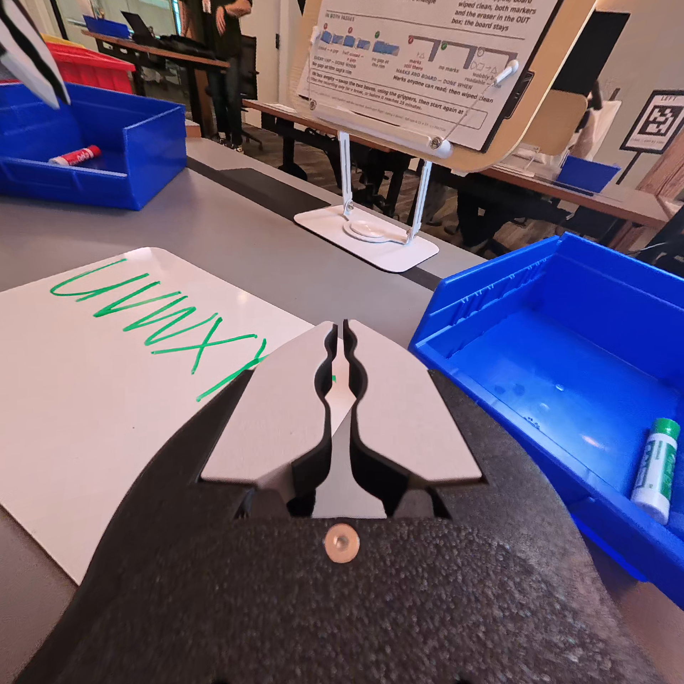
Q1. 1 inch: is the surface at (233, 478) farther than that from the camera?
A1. yes

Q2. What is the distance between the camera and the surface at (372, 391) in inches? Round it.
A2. approximately 3 inches

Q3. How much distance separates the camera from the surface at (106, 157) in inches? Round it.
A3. approximately 22 inches

